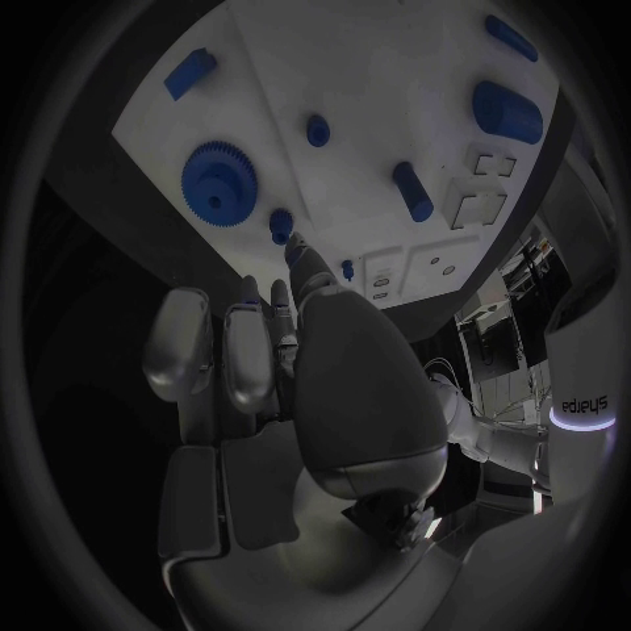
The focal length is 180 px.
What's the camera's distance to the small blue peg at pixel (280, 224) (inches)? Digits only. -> 5.8
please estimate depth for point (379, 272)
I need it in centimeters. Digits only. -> 23.4
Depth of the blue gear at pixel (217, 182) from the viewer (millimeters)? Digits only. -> 101
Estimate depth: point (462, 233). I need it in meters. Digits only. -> 0.178
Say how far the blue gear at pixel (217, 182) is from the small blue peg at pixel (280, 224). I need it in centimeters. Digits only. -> 6.1
